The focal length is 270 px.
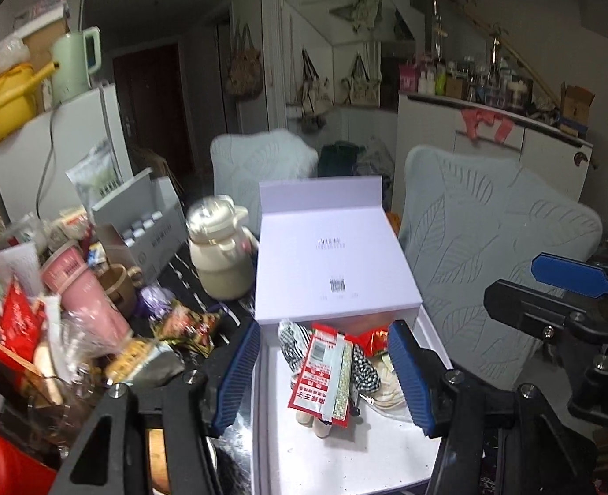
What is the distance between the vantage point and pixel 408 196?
547 millimetres

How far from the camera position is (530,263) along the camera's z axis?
38.5 cm

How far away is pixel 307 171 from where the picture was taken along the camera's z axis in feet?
1.547

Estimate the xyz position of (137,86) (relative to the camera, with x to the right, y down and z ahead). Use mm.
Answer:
(-2192, -2076, 2543)

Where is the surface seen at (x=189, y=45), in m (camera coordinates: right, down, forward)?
(-1.523, -2.585, 2.528)

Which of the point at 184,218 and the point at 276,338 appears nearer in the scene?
the point at 276,338

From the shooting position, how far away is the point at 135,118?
9.022ft

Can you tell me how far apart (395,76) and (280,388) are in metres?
2.647

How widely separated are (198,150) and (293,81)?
2.215 metres

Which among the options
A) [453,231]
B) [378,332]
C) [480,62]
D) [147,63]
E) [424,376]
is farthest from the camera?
[147,63]

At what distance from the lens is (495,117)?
975 millimetres

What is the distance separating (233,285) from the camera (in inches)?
16.78

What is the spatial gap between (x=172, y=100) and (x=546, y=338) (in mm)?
3989

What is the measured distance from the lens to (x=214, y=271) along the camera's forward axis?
0.399m

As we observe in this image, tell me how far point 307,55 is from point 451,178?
178.8 cm

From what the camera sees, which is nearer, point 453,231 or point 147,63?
point 453,231

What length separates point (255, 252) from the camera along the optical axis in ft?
1.456

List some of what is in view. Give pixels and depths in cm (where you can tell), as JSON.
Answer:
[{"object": "open white box", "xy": [344, 466], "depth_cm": 21.8}, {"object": "grey carton", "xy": [146, 228], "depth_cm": 48.7}, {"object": "black-and-white checked soft toy", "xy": [362, 369], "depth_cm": 28.2}, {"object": "cream jug", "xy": [221, 250], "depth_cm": 38.7}, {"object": "red-orange foil packet", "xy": [377, 339], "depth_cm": 31.1}, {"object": "pink cup", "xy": [84, 294]}]
